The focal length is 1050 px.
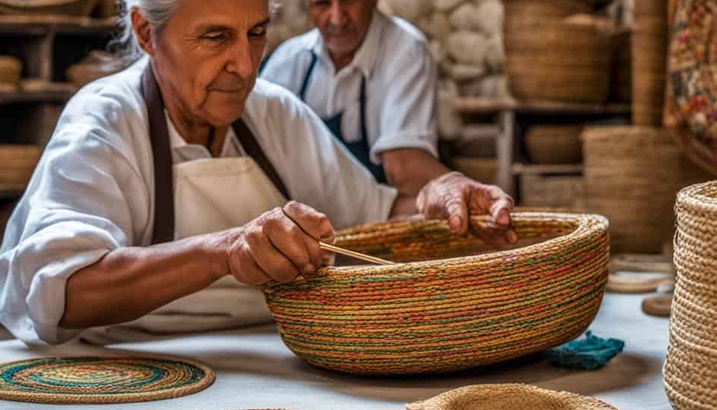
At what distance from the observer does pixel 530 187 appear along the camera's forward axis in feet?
17.3

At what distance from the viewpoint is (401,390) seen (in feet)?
5.96

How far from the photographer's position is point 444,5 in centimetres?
611

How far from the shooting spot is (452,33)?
616cm

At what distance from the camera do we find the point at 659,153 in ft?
15.3

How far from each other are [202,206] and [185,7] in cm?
45

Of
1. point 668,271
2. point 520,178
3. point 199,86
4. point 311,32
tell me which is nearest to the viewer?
point 199,86

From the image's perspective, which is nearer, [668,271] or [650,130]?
[668,271]

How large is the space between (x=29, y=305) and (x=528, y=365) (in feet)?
3.11

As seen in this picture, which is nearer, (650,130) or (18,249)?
(18,249)

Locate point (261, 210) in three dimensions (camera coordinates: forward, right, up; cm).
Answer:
(247, -23, -1)

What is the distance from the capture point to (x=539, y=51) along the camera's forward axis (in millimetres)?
5141

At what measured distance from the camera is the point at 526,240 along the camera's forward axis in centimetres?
227

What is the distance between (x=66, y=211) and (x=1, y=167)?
3410 millimetres

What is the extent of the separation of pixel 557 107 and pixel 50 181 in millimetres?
3596

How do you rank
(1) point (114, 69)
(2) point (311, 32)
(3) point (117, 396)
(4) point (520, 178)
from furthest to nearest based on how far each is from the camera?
(4) point (520, 178)
(2) point (311, 32)
(1) point (114, 69)
(3) point (117, 396)

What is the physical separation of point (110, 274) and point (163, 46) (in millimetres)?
584

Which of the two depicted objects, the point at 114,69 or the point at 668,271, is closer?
the point at 114,69

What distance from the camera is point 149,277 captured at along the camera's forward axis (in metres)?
1.93

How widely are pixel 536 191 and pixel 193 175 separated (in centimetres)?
318

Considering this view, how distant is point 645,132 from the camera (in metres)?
4.59

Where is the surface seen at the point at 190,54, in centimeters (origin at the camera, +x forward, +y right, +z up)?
(221, -36, 32)

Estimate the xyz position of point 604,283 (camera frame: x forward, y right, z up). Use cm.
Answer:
(200, 46, -15)
